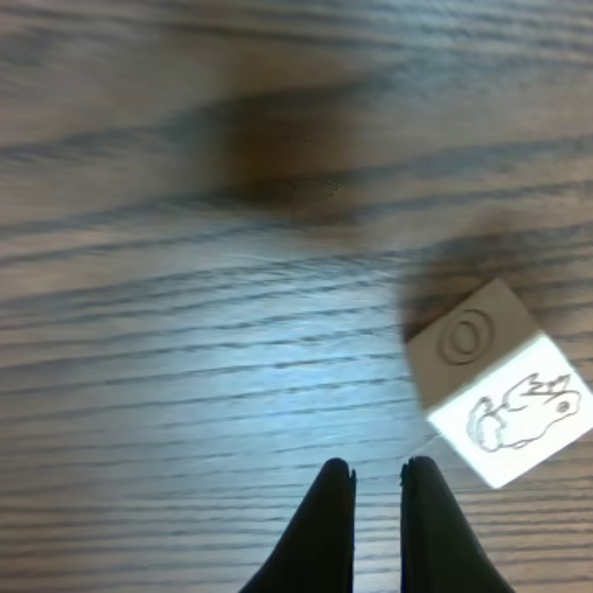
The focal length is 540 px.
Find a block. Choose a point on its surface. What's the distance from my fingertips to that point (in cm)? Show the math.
Where the fingertips would meet: pixel (365, 487), depth ≈ 9.5 cm
Block: pixel (509, 404), depth ≈ 11.2 cm
Forward = object depth - fingertip depth = 11.2 - 9.5 = 1.7 cm
Right of the fingertips ≈ 3.0 cm
Down from the fingertips ≈ -1.1 cm
Distance = sqrt(forward^2 + right^2 + down^2) = sqrt(1.7^2 + 3.0^2 + (-1.1)^2) = 3.6 cm
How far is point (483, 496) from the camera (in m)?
0.16
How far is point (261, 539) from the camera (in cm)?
16.3
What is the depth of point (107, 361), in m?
0.13
